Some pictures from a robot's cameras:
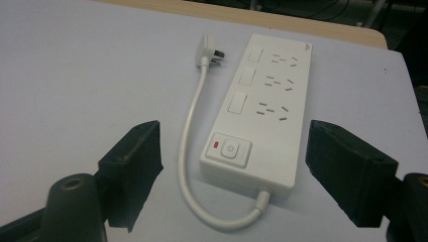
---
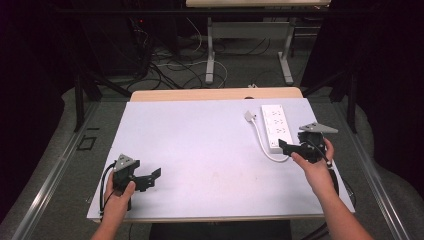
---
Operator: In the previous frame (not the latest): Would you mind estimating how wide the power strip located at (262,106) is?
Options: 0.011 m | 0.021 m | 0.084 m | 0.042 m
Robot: 0.084 m
